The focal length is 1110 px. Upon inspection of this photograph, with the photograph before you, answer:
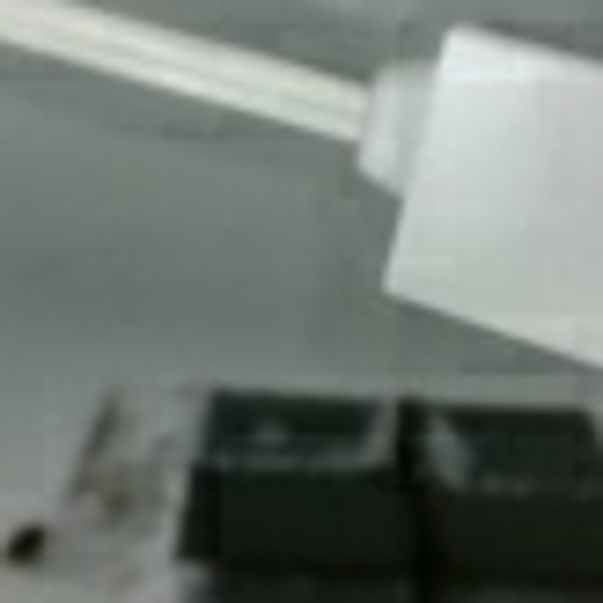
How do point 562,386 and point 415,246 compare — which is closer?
point 415,246

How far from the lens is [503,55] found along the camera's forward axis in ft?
0.367

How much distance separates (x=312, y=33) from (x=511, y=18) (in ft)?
0.077

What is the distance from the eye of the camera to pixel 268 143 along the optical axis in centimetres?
14.2

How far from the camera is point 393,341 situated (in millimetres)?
151

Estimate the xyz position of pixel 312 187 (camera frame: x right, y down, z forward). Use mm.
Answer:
(1, -15, 144)

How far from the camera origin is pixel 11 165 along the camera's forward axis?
5.87 inches

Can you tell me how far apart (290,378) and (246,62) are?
4.7 centimetres

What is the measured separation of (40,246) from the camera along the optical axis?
0.153m

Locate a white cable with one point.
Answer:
[106, 33]

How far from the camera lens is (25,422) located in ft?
0.546

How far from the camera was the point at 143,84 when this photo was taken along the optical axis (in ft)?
0.466

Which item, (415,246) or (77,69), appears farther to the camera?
(77,69)

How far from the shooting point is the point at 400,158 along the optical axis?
0.415 ft

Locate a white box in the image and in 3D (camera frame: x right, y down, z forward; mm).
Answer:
(584,253), at (29, -5, 114)

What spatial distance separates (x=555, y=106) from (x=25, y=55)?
7.0cm

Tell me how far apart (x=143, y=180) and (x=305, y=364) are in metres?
0.033

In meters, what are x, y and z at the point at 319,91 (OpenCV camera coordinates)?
(0.002, -0.024, 0.129)
